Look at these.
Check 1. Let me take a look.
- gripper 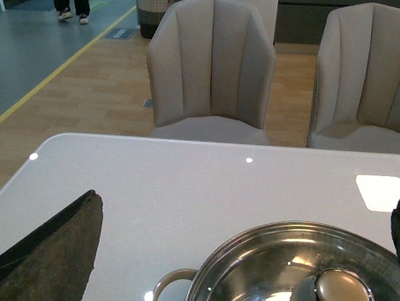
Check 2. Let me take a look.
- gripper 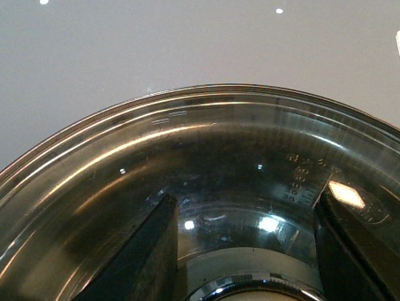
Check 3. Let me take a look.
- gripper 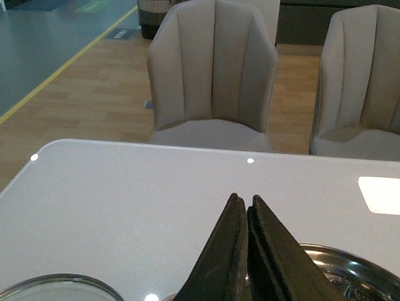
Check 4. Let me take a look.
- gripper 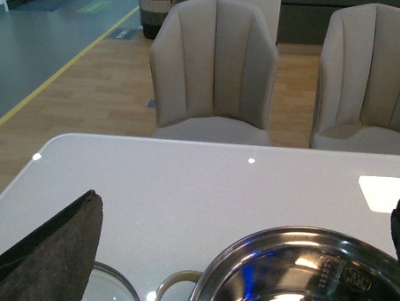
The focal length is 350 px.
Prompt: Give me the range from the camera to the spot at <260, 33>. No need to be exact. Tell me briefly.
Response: Approximately 4 feet.

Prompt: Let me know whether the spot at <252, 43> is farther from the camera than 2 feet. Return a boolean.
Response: True

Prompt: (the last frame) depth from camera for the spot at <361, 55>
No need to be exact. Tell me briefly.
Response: That's 4 feet.

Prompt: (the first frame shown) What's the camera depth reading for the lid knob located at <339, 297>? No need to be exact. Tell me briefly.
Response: The camera is 1 foot from the lid knob located at <339, 297>.

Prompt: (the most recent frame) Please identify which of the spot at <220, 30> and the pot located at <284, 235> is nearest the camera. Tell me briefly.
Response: That's the pot located at <284, 235>.

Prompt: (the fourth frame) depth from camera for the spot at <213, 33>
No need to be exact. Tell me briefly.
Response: Its depth is about 4 feet.

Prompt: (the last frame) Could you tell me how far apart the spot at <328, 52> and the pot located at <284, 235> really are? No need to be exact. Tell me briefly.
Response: Around 3 feet.

